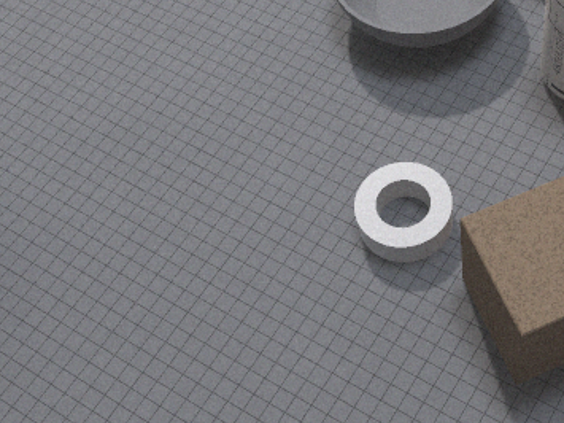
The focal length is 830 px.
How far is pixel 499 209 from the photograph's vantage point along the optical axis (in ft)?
1.313

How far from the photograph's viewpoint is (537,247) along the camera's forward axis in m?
0.386

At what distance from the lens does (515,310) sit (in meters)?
0.372

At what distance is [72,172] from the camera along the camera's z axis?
0.559 m
